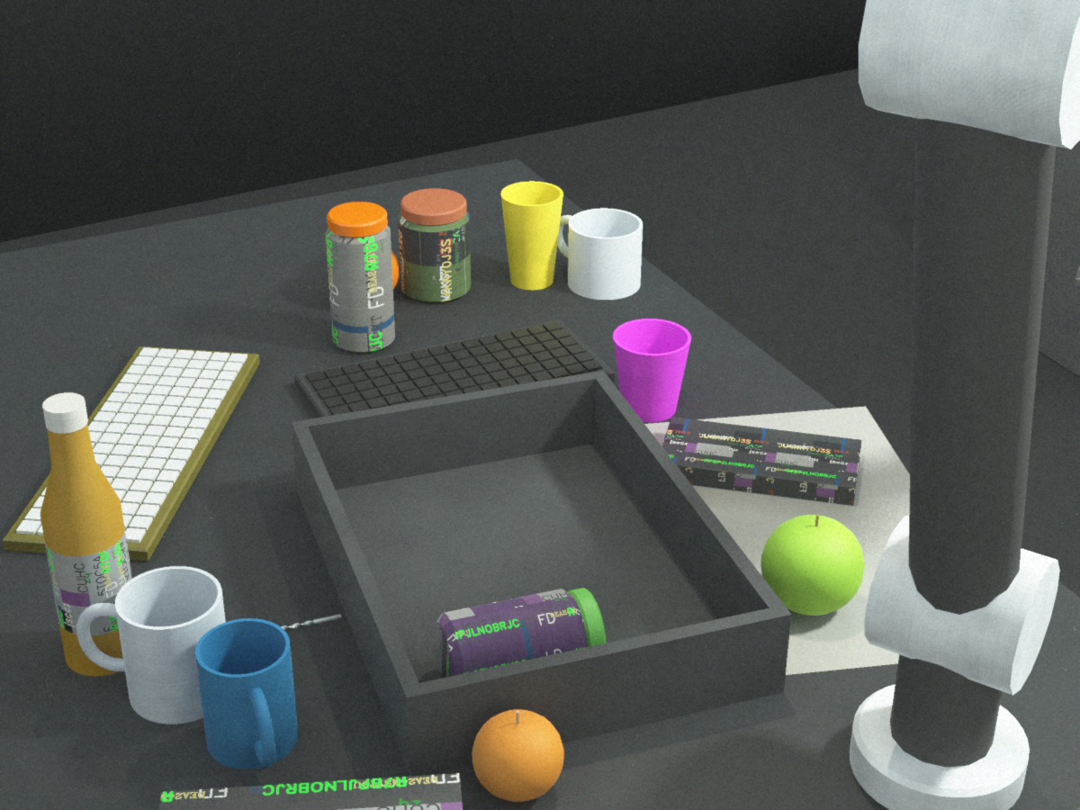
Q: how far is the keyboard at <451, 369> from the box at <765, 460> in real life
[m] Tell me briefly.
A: It comes to 0.35 m.
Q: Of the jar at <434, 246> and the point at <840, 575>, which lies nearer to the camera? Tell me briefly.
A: The point at <840, 575>, by the look of it.
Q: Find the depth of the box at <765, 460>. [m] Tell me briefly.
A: I'd estimate 1.56 m.
